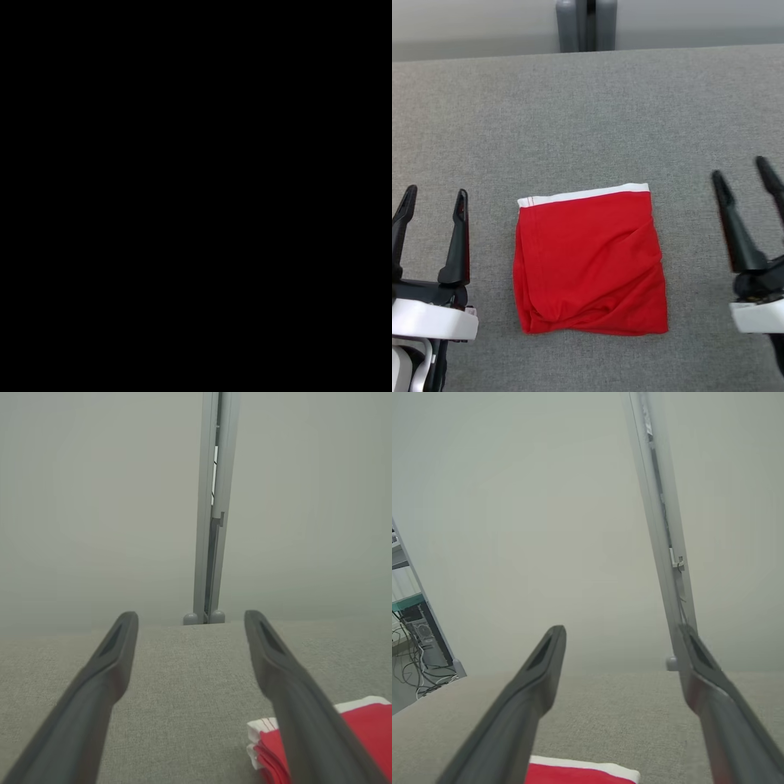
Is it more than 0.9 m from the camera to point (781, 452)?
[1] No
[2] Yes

[1]

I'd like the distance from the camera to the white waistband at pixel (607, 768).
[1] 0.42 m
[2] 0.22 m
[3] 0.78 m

[2]

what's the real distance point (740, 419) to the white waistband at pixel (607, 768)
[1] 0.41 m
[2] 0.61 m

[2]

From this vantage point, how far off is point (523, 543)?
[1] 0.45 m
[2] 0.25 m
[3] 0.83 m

[3]

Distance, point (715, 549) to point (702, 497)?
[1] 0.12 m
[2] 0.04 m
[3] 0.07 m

[1]

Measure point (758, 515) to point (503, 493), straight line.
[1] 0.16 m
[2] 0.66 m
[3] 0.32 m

[2]

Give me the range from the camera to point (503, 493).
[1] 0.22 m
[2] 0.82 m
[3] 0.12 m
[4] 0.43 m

[2]

